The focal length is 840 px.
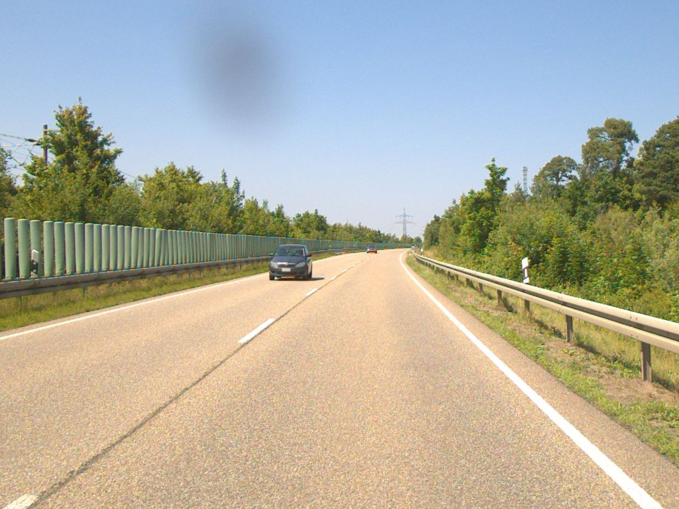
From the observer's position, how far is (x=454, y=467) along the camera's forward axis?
5.82 meters

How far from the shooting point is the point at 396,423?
24.0 ft

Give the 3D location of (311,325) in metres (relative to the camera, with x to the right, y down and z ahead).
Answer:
(-0.52, 1.28, 16.06)

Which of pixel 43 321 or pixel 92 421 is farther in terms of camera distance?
pixel 43 321

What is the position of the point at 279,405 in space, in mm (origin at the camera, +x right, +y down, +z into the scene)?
(-568, 1374, 8129)

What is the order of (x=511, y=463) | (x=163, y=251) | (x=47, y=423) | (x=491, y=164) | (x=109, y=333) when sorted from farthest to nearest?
(x=491, y=164) > (x=163, y=251) > (x=109, y=333) > (x=47, y=423) > (x=511, y=463)

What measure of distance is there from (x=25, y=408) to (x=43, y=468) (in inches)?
94.0

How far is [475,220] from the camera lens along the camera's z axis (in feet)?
173

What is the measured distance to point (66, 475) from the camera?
572 cm

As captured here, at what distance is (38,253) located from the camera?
18254mm

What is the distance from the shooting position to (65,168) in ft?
114

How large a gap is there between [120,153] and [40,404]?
93.6ft

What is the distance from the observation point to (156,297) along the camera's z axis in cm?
2413

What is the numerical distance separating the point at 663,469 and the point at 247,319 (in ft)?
39.2

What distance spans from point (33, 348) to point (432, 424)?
7449mm

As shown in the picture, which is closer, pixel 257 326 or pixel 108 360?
pixel 108 360

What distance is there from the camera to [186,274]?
112 ft

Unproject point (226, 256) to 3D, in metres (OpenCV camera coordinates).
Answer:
(-5.49, 0.11, 41.38)

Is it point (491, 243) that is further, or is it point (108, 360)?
point (491, 243)

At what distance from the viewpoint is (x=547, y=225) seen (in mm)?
36950

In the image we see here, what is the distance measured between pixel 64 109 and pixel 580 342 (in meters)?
28.2

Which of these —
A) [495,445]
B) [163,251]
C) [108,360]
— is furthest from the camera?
[163,251]

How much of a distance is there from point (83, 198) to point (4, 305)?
1474 cm
